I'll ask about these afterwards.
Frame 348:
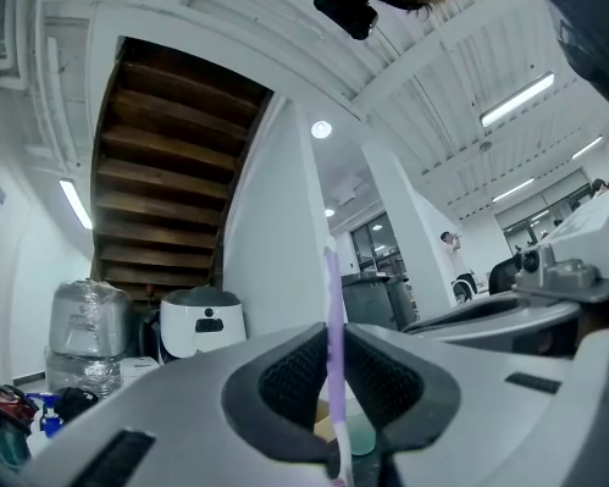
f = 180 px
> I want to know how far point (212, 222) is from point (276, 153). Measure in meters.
about 0.89 metres
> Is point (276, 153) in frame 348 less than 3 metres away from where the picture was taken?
yes
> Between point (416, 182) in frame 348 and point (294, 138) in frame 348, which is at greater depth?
point (416, 182) in frame 348
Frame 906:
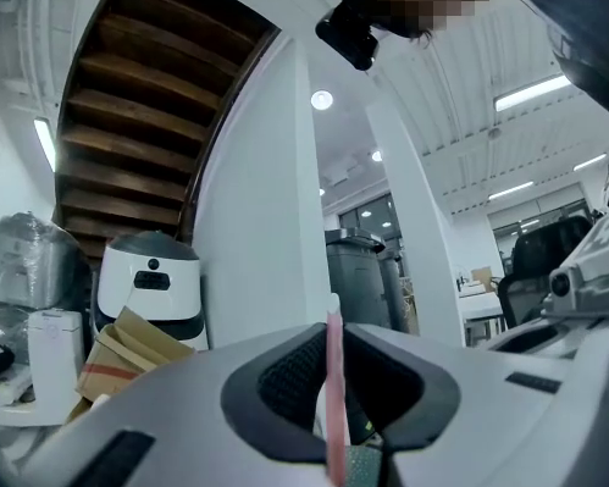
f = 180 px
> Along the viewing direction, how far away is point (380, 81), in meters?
about 1.09 metres
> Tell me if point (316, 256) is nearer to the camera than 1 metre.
yes
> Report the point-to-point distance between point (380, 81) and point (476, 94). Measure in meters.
about 1.24 metres
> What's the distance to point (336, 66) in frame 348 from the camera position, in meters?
about 1.12 metres
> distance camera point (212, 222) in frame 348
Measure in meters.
about 1.66 metres
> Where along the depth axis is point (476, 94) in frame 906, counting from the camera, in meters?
about 1.09 metres
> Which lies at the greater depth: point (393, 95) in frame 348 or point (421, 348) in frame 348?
point (393, 95) in frame 348
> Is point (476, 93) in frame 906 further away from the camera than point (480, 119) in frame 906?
no
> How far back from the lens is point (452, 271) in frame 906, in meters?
about 0.81 metres
